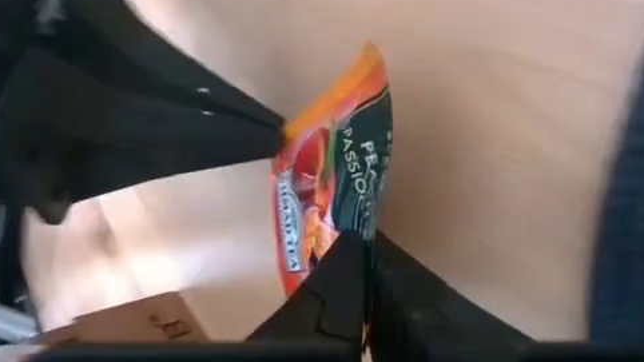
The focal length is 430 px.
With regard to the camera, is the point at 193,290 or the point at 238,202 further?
the point at 193,290

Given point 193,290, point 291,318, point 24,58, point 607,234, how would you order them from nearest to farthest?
point 291,318 < point 607,234 < point 24,58 < point 193,290

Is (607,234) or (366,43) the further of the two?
(366,43)

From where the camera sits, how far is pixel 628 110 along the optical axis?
0.08 metres

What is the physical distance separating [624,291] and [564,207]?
0.02 m

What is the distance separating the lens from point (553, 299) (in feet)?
0.31

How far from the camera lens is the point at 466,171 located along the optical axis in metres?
0.11

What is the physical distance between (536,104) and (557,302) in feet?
0.14

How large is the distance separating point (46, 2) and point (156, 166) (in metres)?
0.06

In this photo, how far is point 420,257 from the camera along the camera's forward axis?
117mm

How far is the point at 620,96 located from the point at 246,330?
0.15 m

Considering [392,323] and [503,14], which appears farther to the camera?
[503,14]

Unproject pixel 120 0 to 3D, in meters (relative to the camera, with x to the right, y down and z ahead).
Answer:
(-0.063, -0.056, 0.134)

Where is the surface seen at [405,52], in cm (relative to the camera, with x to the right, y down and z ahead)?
(2.2, -3.4, 11.6)

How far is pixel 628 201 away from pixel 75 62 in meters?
0.14

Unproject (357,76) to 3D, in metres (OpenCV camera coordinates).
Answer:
(0.009, -0.027, 0.110)

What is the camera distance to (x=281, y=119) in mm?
147

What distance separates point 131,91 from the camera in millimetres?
129

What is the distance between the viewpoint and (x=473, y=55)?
10.2 centimetres

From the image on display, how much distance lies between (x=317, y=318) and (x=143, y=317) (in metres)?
0.17

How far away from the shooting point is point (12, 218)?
482 mm

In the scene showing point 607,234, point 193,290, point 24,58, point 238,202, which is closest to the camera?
point 607,234

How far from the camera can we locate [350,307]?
65 millimetres
